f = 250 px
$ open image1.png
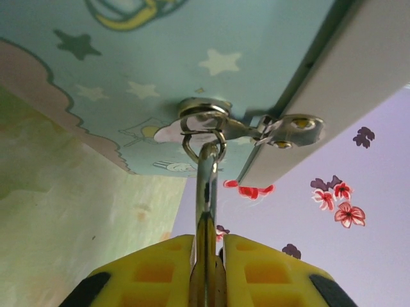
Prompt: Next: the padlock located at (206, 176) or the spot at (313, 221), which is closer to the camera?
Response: That would be the padlock located at (206, 176).

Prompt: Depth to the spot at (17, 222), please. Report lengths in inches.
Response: It's 3.8 inches away.

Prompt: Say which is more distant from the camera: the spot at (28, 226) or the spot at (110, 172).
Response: The farther one is the spot at (110, 172).

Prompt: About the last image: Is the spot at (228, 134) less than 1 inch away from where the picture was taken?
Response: no

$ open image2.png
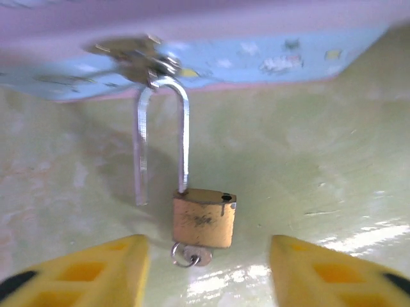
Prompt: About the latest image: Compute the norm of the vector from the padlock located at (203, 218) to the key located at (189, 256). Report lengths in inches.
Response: Around 1.2 inches, point to point.

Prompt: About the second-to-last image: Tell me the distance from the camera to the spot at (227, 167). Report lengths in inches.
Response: 3.9 inches, roughly.

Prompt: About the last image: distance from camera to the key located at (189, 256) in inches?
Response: About 5.3 inches from the camera.

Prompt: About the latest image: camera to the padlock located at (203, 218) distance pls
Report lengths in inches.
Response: About 4.6 inches from the camera.

